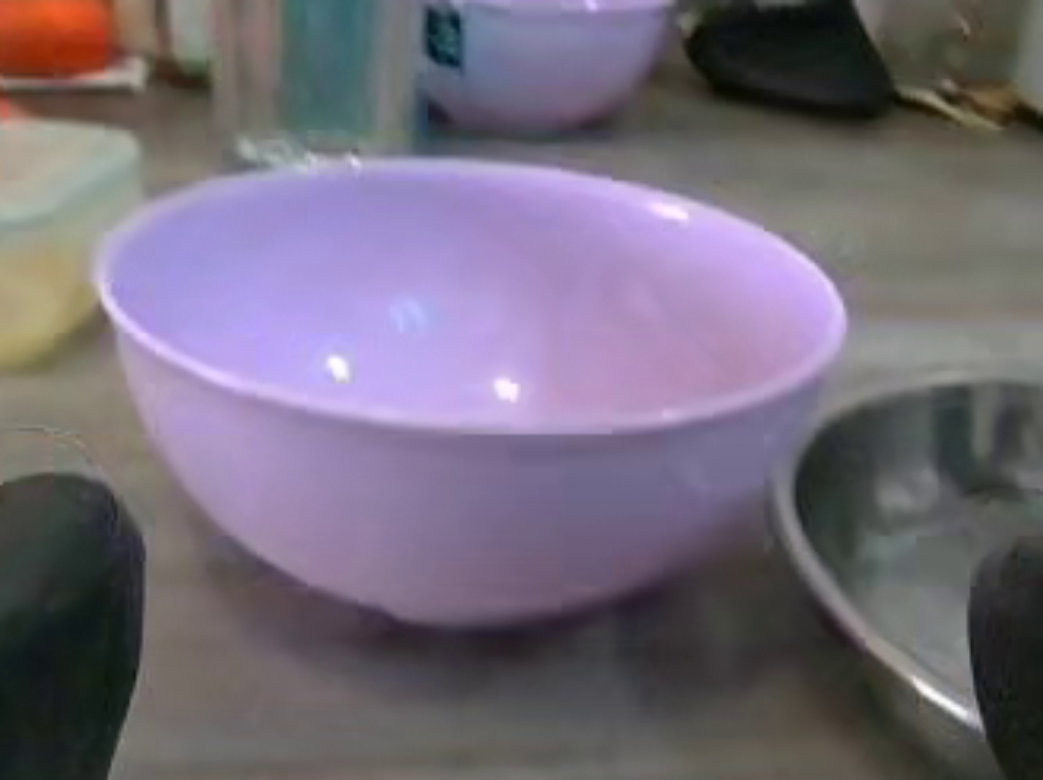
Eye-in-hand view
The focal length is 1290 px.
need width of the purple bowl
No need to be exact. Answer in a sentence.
To fit around the purple bowl, the fingers should spread 12 cm.

